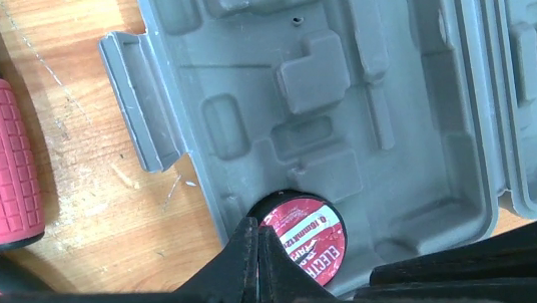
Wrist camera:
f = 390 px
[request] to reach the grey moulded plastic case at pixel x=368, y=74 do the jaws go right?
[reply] yep
